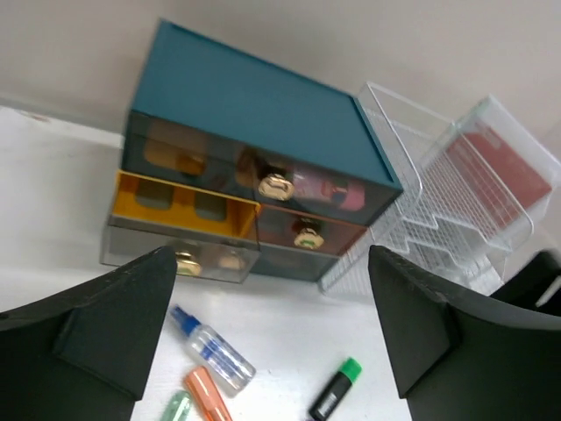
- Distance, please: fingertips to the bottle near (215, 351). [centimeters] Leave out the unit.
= 31.5
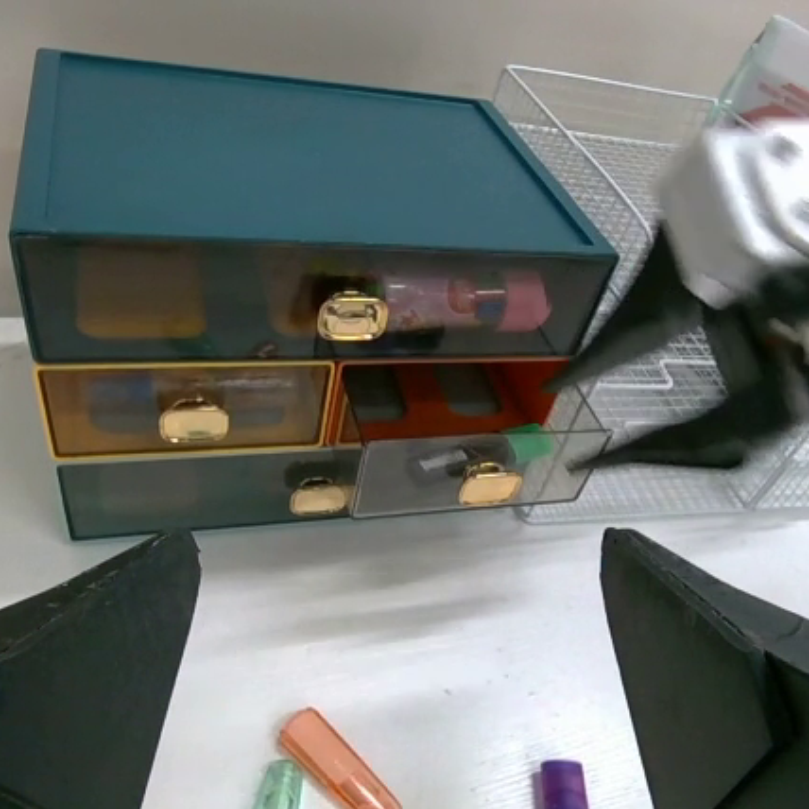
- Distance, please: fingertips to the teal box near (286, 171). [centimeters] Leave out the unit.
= 34.5
